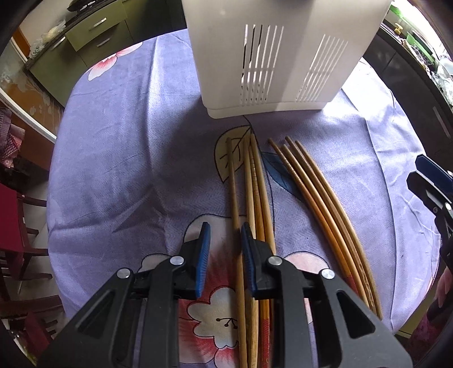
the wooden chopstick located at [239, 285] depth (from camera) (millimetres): 119
